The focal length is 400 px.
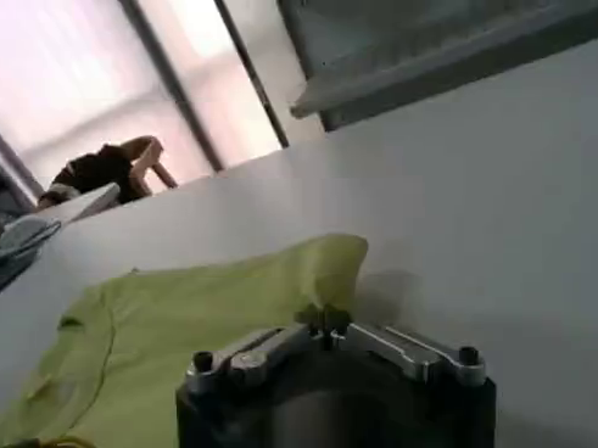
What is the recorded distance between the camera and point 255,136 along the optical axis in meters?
1.927

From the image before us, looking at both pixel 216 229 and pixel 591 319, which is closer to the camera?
pixel 591 319

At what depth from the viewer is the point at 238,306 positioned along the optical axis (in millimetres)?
306

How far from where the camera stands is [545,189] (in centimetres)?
27.8

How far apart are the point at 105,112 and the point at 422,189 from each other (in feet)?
6.945

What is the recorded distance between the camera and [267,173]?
1.854ft

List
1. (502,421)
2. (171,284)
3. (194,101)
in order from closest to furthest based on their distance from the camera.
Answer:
(502,421)
(171,284)
(194,101)

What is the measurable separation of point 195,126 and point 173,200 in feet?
4.587

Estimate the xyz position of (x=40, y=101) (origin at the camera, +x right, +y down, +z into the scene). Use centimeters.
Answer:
(-134.3, -63.5, 213.7)

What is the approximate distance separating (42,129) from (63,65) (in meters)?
0.443

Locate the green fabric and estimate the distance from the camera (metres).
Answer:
(188, 330), 0.311 metres

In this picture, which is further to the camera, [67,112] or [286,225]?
[67,112]

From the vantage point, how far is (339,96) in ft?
3.597

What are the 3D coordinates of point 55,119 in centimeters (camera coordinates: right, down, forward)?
(-129.3, -55.2, 217.9)

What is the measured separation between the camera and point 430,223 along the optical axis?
30.2 cm

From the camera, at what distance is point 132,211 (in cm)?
71.1

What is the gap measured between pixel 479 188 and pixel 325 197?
155mm

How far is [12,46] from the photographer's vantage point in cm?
199.6
